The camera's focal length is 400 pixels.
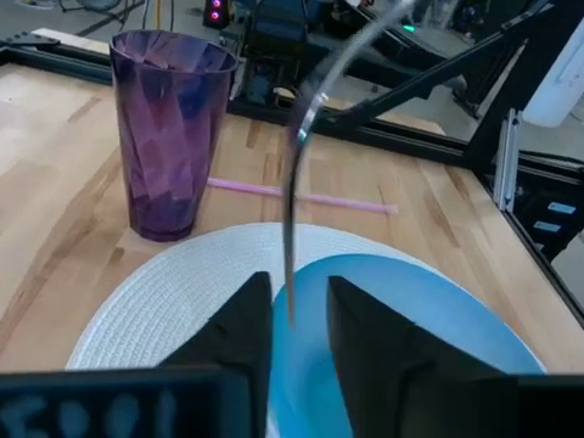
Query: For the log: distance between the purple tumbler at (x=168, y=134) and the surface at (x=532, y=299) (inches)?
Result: 15.3 in.
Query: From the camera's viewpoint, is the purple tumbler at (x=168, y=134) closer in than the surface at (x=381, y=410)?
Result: Nope.
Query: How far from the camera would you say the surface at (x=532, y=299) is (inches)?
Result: 16.3 in.
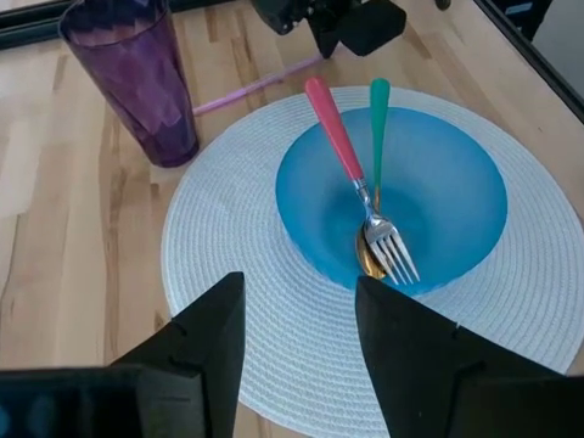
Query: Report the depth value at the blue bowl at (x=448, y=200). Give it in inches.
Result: 13.7 in.
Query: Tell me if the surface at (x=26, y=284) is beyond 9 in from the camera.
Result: Yep.
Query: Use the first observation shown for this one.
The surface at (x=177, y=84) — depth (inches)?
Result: 9.8 in.
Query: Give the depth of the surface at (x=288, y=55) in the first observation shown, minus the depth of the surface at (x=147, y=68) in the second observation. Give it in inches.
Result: 9.4 in.
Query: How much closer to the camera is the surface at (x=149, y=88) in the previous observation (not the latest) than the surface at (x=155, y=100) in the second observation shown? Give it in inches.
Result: 3.6 in.
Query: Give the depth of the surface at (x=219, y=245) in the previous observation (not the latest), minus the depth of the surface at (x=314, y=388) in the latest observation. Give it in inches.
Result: 2.5 in.
